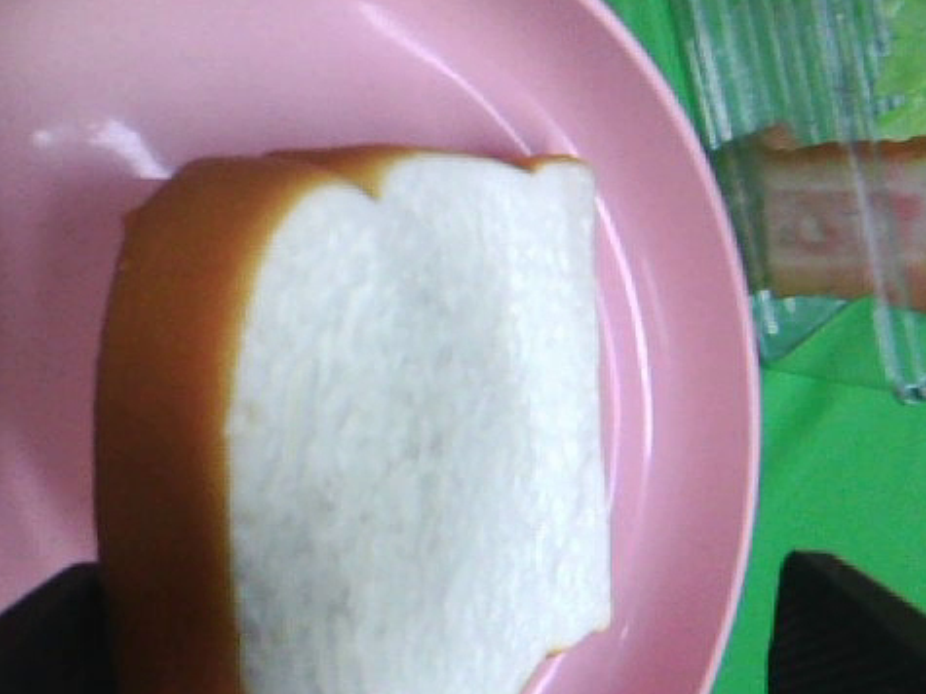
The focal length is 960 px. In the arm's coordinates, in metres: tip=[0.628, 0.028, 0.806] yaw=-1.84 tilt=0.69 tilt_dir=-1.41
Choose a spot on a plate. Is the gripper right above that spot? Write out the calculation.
Plate: at (26, 102)
Going straight down, the gripper lands at: (210, 513)
Gap right in the image ≈ -0.030 m
Gap up in the image ≈ 0.068 m
Image right, in the arm's axes = (cos(yaw), sin(yaw)) = (cos(-1.84), sin(-1.84)) = (-0.266, -0.964)
Image up, in the arm's axes = (-sin(yaw), cos(yaw)) = (0.964, -0.266)
Move = gap right * image right + gap up * image up = -0.030 * (-0.266, -0.964) + 0.068 * (0.964, -0.266) = (0.074, 0.011) m
Target = tip + move = (0.628, 0.028) + (0.074, 0.011) = (0.702, 0.039) m
Length of the move = sqrt(0.074^2 + 0.011^2) = 0.075 m
Lined up (within 0.02 m)? 0.075 >= 0.02, so no
